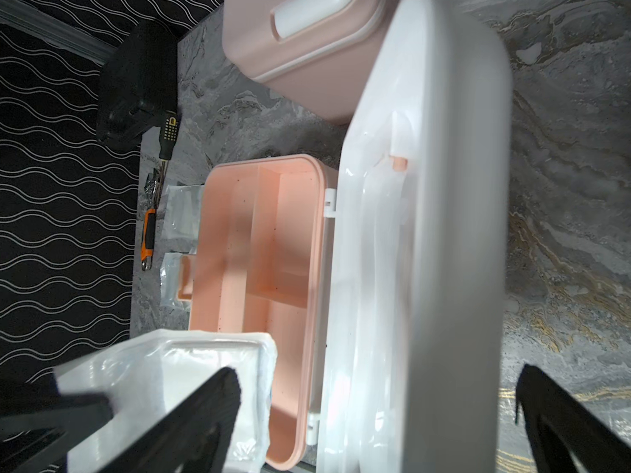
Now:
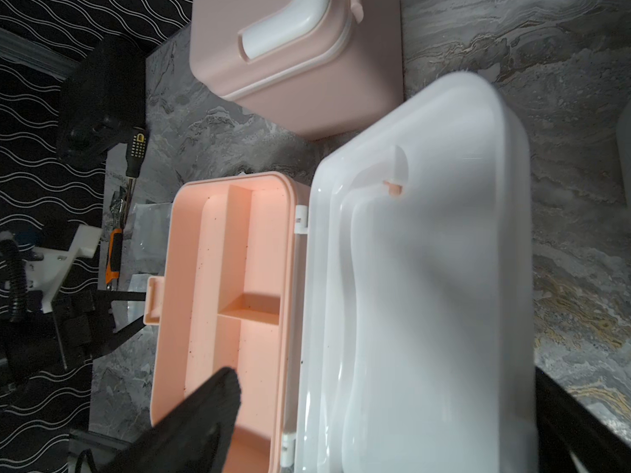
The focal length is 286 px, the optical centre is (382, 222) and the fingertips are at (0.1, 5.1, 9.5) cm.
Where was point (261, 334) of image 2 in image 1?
[287, 315]
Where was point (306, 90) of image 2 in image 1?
[337, 71]
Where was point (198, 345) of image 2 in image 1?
[227, 323]
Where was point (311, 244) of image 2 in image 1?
[338, 227]
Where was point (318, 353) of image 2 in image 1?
[342, 337]
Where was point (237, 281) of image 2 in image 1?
[265, 262]
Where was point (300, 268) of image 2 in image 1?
[328, 252]
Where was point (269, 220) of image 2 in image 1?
[296, 202]
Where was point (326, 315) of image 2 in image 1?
[353, 300]
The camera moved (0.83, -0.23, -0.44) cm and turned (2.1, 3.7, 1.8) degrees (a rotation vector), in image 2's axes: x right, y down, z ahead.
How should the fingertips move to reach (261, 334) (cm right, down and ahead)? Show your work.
In image 1: (287, 315)
Lens distortion: small
With the camera's turn undone = (287, 315) rotated by (-2.1, -3.7, -1.8) degrees = (268, 332)
Shift in x = 268 − 261 = 7 px, too small to triangulate
Depth by eye ≈ 25.5 cm
Right of the camera ≈ -10.8 cm
Down from the camera ≈ 9.3 cm
From the fingertips = (right, down, depth) − fingertips = (-10.8, 9.3, 25.5) − (0.1, 5.1, 9.5) = (-10.9, 4.2, 16.0) cm
Between the fingers? no
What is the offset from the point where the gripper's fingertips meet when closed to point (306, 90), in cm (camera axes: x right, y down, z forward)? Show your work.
In image 1: (337, 71)
Lens distortion: small
With the camera's turn undone = (337, 71) rotated by (-2.1, -3.7, -1.8) degrees = (314, 84)
Shift in x = 314 − 306 = 8 px, too small to triangulate
Depth by eye ≈ 26.1 cm
Right of the camera ≈ -6.9 cm
Down from the camera ≈ -11.3 cm
From the fingertips = (right, down, depth) − fingertips = (-6.9, -11.3, 26.1) − (0.1, 5.1, 9.5) = (-7.0, -16.4, 16.6) cm
Between the fingers? no
